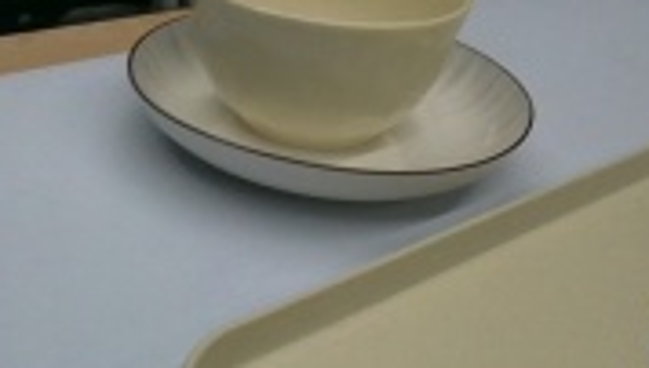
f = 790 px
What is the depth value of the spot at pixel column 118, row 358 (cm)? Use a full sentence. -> The estimated depth of the spot at pixel column 118, row 358 from the camera is 23.1 centimetres.
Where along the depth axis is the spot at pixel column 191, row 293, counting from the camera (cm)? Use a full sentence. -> The spot at pixel column 191, row 293 sits 26.5 centimetres from the camera.
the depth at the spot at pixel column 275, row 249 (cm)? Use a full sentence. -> The depth of the spot at pixel column 275, row 249 is 29.4 centimetres.
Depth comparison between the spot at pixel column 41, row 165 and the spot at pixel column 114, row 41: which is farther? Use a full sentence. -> Comparing the spot at pixel column 41, row 165 with the spot at pixel column 114, row 41, the object at greater depth is the spot at pixel column 114, row 41.
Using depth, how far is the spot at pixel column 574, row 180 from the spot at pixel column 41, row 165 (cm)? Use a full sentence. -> The actual distance between the spot at pixel column 574, row 180 and the spot at pixel column 41, row 165 is close to 22.3 centimetres.
